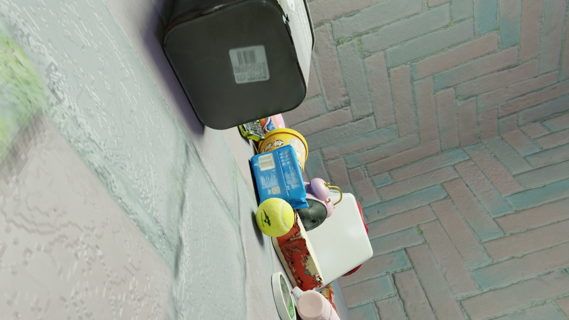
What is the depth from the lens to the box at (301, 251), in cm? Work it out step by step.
Edge pixels: (294, 214), (324, 285)
Physical size across the line of sight ≈ 15.7 cm
Apparent size = √((324 - 294)² + (285 - 214)²) = 77 px
Focal length ≈ 410 px
Depth = focal length × physical size / apparent size = 410 × 15.7 / 77 = 83.6 cm
